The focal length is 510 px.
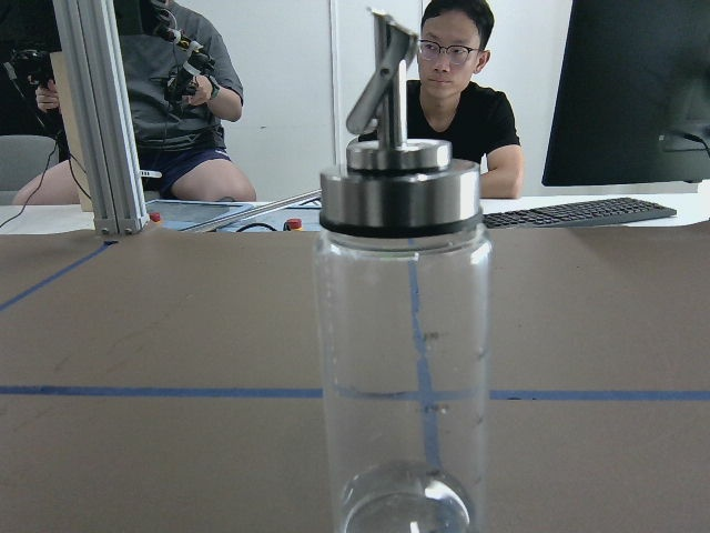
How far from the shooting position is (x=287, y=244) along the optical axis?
658 mm

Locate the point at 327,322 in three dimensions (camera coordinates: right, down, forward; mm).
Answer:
(-9, 18, 162)

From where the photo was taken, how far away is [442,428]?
0.538 ft

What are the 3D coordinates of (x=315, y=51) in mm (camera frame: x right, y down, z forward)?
(-191, -1000, 2409)

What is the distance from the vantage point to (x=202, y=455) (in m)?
0.28

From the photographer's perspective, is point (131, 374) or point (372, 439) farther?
point (131, 374)

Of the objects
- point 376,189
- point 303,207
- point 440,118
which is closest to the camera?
point 376,189

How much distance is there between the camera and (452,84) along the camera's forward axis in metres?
1.34

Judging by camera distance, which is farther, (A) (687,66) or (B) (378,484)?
(A) (687,66)

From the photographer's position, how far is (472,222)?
0.501 ft

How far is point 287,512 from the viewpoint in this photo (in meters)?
0.24

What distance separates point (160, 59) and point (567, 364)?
67.81 inches

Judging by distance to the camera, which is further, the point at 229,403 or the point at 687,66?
the point at 687,66

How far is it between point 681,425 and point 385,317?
0.797ft

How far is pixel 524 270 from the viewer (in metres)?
0.55

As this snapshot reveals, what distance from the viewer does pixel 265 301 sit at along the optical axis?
48.7cm

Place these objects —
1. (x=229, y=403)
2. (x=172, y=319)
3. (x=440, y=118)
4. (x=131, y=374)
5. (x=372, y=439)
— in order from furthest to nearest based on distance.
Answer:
(x=440, y=118) → (x=172, y=319) → (x=131, y=374) → (x=229, y=403) → (x=372, y=439)

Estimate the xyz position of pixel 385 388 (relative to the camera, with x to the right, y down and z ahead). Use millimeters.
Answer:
(9, 38, 158)

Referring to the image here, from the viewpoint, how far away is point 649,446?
0.28m

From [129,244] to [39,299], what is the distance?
0.582 feet

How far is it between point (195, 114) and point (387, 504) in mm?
1754

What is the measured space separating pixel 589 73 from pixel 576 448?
0.61 meters

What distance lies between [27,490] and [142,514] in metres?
0.07
